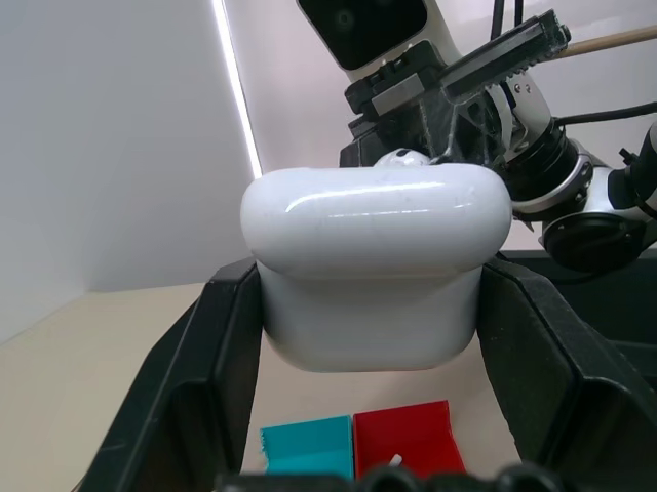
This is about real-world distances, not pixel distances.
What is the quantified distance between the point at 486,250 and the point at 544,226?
29.0cm

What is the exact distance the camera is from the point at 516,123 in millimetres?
263

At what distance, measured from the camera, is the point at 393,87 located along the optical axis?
0.488ft

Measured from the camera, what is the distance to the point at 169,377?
6.2cm

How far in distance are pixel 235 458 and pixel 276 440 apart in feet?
0.90

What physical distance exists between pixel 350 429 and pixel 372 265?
267 millimetres

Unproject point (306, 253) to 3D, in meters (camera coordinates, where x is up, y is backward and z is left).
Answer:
(-0.001, -0.076, 0.004)

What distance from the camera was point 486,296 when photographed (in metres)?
0.09

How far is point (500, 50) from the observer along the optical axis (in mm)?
123

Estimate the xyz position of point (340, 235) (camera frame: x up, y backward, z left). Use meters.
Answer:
(0.002, -0.074, -0.002)

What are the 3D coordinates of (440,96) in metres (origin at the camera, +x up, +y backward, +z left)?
(0.050, -0.134, -0.037)

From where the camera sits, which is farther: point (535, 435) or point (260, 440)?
point (260, 440)

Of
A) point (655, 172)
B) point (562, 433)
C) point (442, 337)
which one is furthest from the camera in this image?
point (655, 172)

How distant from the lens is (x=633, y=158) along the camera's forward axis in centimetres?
29.8

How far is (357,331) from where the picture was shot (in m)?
0.09

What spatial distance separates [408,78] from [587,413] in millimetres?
121

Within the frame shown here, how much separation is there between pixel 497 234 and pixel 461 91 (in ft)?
0.25

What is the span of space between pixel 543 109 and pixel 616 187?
0.281ft

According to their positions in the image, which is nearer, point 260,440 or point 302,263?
point 302,263

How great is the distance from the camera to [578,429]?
6.2cm

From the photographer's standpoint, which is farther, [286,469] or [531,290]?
[286,469]

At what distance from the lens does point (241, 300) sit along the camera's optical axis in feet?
0.26

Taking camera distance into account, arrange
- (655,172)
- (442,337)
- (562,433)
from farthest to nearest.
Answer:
(655,172) > (442,337) > (562,433)
